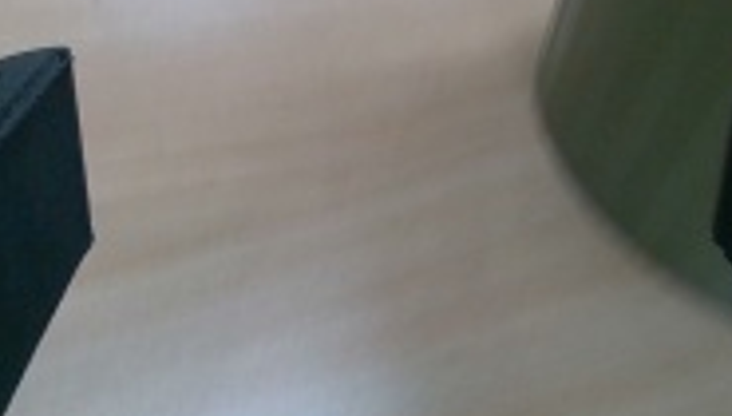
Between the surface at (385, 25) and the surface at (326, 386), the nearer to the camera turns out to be the surface at (326, 386).
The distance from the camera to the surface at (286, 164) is 0.253 m.
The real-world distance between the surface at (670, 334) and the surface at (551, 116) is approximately 0.076 m.
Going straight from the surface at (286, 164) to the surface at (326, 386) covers 0.070 m.
